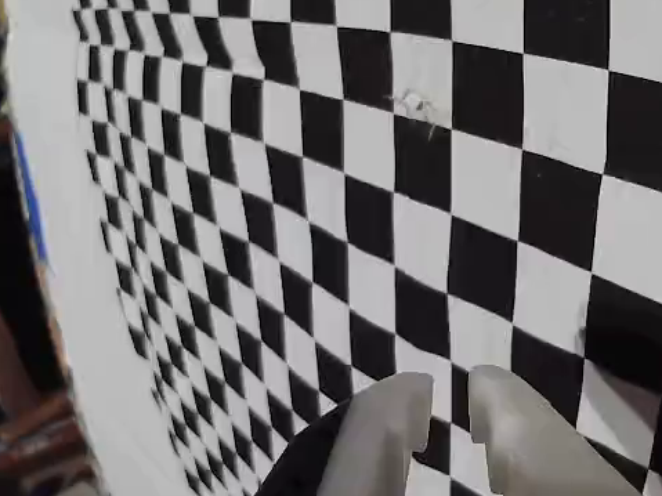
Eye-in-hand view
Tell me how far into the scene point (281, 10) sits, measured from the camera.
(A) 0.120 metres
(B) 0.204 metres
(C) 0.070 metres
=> B
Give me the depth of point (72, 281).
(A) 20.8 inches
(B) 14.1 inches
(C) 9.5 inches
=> A
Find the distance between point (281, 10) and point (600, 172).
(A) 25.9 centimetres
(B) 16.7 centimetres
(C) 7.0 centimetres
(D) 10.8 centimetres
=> D
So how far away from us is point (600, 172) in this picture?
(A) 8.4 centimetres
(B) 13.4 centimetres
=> B
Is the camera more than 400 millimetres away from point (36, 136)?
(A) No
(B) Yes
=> B
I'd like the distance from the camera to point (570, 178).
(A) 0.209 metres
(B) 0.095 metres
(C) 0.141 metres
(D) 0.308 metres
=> C
